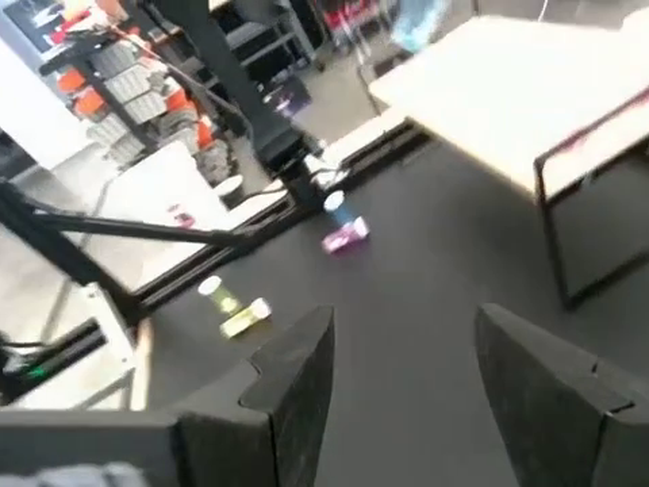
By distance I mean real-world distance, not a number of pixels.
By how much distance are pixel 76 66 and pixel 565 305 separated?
259.6cm

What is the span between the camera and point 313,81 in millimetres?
4193

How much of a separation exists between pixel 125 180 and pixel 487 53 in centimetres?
225.9

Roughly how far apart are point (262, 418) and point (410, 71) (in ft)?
2.068

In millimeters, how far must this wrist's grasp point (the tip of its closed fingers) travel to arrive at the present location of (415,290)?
418

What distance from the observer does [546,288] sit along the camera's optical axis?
1.401 feet

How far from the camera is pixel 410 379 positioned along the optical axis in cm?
43.3

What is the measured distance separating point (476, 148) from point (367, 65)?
3.692m

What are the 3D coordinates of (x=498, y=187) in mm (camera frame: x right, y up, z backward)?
(235, 76, -572)

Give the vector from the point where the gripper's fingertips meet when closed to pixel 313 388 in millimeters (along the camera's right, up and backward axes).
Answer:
(-22, -7, 29)

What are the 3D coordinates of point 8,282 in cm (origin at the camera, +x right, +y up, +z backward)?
(-261.7, -32.1, -383.9)

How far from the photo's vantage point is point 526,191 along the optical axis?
0.339m

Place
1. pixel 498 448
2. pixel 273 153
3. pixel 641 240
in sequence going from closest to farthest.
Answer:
pixel 498 448 < pixel 641 240 < pixel 273 153

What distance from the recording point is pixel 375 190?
2.343 ft

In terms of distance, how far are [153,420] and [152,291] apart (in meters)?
0.821

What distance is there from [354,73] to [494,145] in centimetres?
370.3

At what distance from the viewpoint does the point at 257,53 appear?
4259 millimetres

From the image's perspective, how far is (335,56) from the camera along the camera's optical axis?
14.135 feet

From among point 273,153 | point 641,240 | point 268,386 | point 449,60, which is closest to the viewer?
point 268,386

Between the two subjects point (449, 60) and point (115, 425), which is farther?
point (449, 60)

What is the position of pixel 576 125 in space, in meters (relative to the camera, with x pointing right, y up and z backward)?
(0.216, 0.101, -0.355)

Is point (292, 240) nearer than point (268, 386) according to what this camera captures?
No

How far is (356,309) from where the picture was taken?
1.776 ft

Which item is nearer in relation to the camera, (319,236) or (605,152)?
(605,152)

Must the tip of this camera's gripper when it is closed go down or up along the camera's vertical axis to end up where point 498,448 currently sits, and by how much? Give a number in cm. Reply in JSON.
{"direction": "down", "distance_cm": 15.0}

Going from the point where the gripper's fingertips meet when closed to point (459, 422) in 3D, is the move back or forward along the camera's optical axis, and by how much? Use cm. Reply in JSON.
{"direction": "forward", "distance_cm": 26.9}

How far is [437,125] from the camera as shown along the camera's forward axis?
46.9 centimetres
